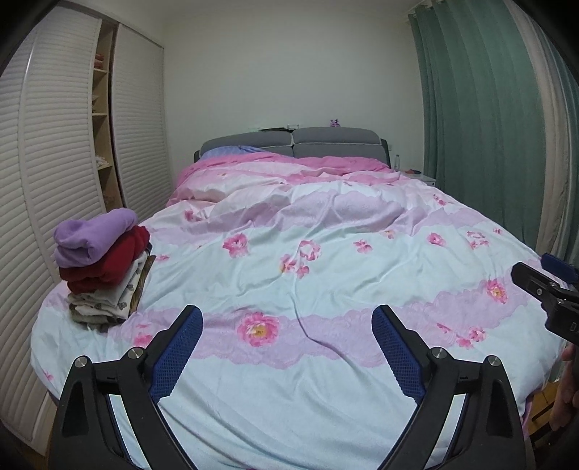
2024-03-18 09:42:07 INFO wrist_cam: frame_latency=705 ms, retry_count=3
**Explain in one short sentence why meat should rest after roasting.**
Resting lets the meat hold on to more of its juices when it is sliced.

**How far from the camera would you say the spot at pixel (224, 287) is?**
0.461 meters.

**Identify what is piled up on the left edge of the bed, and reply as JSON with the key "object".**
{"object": "stack of folded fabrics"}

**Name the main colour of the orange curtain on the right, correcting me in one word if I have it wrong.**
Green

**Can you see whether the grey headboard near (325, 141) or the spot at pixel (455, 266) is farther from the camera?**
The grey headboard near (325, 141) is farther.

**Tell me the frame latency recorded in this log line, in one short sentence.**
The recorded frame latency is 705 ms.

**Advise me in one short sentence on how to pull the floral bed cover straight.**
Grip a wide fold near its edge and pull slowly and evenly so that it doesn't bunch up.

